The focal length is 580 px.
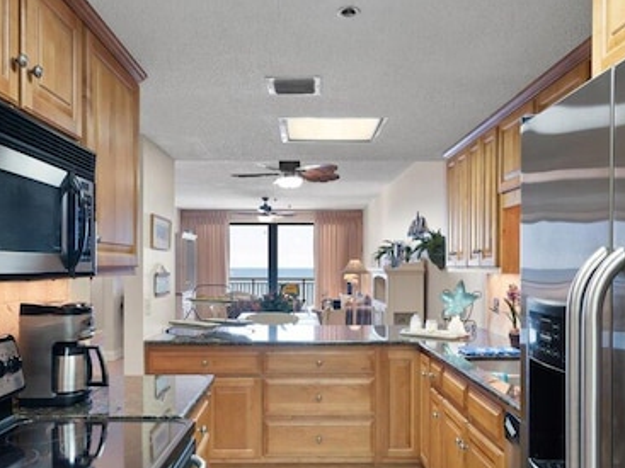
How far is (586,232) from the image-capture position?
1.15 meters

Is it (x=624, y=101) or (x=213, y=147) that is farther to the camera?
(x=213, y=147)

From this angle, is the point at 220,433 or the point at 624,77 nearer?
the point at 624,77

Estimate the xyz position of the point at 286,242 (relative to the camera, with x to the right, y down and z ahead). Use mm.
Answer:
(-569, 203, 12740)

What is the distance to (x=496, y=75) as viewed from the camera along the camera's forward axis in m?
2.83

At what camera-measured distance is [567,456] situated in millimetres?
1044

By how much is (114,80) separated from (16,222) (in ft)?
3.93

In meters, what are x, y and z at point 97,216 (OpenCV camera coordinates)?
(-0.82, -0.06, 2.19)

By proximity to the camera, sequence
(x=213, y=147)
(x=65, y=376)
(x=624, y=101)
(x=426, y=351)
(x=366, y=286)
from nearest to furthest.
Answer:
(x=624, y=101) → (x=65, y=376) → (x=426, y=351) → (x=213, y=147) → (x=366, y=286)

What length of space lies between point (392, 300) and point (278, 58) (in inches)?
158

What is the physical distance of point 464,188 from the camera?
4.15 m

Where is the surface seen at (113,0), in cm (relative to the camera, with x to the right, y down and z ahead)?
(-69, -81, 205)

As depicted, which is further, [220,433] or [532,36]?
[220,433]

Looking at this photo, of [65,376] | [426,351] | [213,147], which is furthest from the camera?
[213,147]

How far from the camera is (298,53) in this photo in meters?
2.54

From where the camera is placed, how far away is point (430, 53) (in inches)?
100

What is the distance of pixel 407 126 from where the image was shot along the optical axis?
382 cm

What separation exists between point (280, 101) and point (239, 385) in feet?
5.63

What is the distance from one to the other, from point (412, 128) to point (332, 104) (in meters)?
0.79

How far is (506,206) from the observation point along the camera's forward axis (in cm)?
335

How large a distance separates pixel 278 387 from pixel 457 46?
2194 mm

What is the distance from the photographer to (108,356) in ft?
25.5

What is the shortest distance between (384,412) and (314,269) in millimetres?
8767
